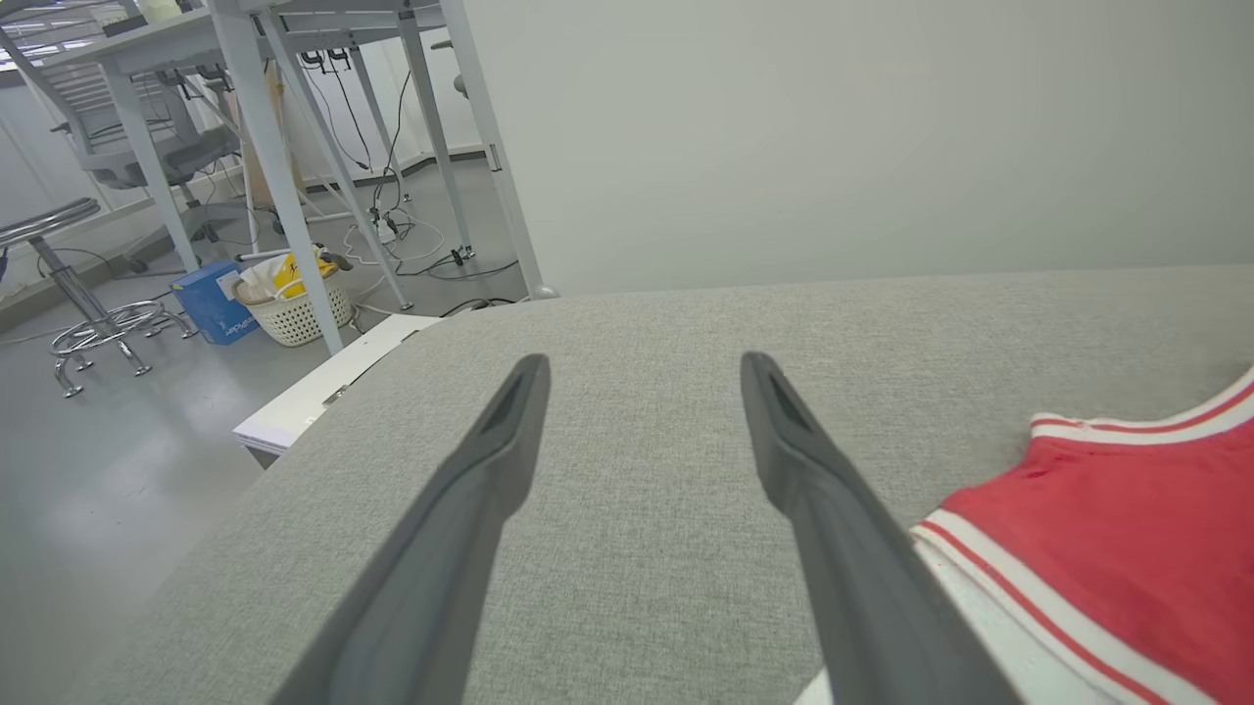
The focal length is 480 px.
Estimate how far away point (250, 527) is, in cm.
27.1
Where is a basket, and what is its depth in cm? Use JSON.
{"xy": [285, 314], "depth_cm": 122.0}
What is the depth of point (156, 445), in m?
1.019
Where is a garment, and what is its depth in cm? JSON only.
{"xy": [1099, 540], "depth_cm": 16.9}
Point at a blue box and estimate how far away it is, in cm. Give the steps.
Location: (223, 321)
Edges: (201, 270), (235, 339)
Size in the image = sqrt((235 - 201)**2 + (339 - 270)**2) = 77 px
Real size ~ 20.9 cm
Depth = focal length * real size / size in the image = 480 * 20.9 / 77 = 130.3 cm
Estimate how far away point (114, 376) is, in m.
1.369
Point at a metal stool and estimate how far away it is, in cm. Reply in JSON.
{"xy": [111, 324], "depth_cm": 129.9}
